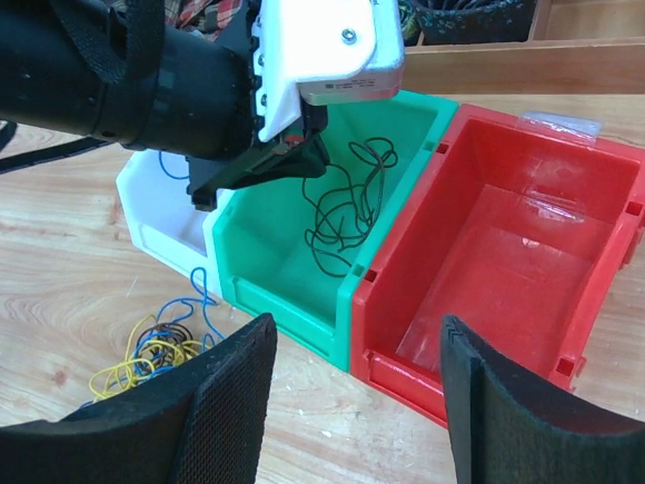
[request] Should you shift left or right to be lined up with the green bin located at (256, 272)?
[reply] left
